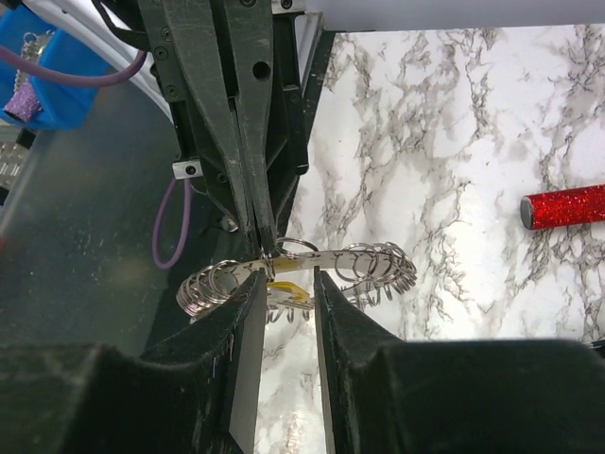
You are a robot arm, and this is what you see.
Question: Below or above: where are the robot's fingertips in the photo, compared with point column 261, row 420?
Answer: above

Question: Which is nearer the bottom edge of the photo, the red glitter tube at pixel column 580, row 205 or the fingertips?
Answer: the fingertips

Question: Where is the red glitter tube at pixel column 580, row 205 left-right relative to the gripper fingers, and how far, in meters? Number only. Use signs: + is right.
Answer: 0.294

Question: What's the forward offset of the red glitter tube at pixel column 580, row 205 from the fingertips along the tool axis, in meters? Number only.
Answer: 0.180

